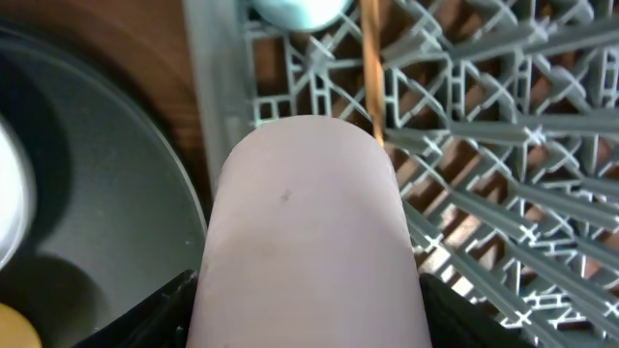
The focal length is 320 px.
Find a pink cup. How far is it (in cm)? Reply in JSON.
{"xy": [305, 243], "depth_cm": 7.0}
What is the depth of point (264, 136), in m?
0.099
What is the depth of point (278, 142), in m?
0.095
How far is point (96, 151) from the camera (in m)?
0.246
